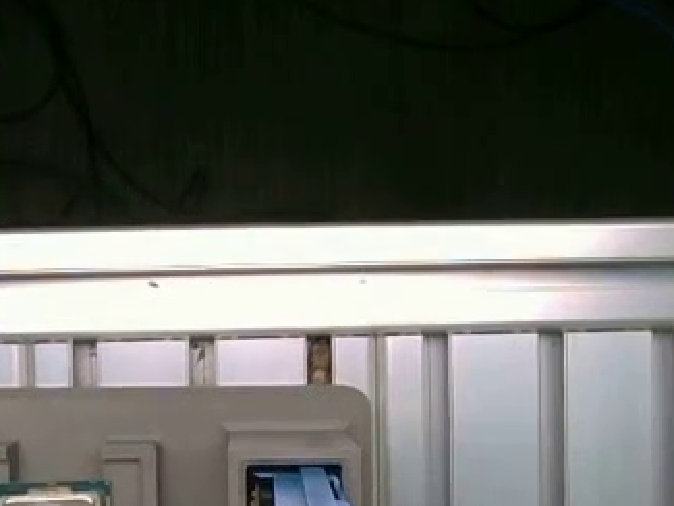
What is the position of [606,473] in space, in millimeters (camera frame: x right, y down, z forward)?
(93, 77, 286)

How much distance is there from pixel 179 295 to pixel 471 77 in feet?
3.093

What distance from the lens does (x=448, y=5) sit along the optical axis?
45.59 inches

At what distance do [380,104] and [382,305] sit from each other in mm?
886

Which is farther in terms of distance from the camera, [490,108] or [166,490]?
[490,108]

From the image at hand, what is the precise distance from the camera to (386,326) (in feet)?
0.927

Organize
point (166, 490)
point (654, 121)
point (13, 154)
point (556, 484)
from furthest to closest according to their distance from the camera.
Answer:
1. point (654, 121)
2. point (13, 154)
3. point (556, 484)
4. point (166, 490)

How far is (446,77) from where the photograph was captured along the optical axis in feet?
3.778

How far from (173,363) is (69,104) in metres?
0.917

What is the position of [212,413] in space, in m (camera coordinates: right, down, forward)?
(-0.041, 0.053, 0.267)

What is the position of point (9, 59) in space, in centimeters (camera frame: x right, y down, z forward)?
(-44.4, -26.3, 110.3)

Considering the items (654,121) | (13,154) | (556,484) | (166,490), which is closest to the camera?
(166,490)

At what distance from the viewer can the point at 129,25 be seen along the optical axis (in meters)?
1.117

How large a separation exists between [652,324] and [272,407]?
13.5cm

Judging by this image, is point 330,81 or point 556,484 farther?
point 330,81

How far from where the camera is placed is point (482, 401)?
0.284 meters

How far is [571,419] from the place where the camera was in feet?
0.940

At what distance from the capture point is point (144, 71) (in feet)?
3.657

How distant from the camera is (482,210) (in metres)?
1.144

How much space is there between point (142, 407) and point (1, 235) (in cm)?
7.6

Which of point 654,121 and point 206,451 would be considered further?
point 654,121

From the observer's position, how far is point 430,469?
28.0cm

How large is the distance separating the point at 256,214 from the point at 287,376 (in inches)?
33.34
